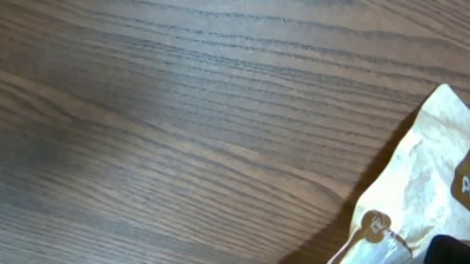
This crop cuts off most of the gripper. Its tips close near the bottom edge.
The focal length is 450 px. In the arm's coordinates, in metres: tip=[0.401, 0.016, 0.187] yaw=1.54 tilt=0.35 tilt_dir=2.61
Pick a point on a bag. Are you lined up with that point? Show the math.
Bag: pixel (459, 199)
Spot straight below the gripper: (123, 110)
Gap right in the image ~ 0.250 m
Gap up in the image ~ -0.072 m
Image right, in the arm's axes = (cos(yaw), sin(yaw)) = (cos(1.54), sin(1.54)) = (0.031, 1.000)
Image up, in the arm's axes = (-sin(yaw), cos(yaw)) = (-1.000, 0.031)
Move = gap right * image right + gap up * image up = 0.250 * (0.031, 1.000) + (-0.072) * (-1.000, 0.031) = (0.080, 0.248) m
Target = tip + move = (0.401, 0.016) + (0.080, 0.248) = (0.481, 0.264) m
Distance to move = sqrt(0.080**2 + 0.248**2) = 0.261 m
Lined up (within 0.02 m)? 0.261 >= 0.02, so no
